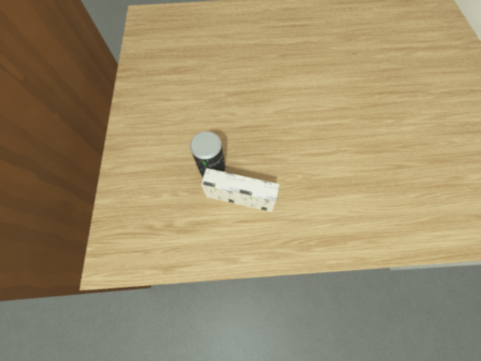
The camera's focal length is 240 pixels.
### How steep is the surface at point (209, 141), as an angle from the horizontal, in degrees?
0

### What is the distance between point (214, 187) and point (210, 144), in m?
0.090

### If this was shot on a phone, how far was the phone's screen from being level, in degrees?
23

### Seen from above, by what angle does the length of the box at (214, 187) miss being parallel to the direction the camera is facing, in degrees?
75

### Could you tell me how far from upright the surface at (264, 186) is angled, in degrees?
90

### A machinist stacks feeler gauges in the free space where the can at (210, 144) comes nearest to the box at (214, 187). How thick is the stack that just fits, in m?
0.005

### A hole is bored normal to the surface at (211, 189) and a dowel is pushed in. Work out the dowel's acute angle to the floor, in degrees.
1

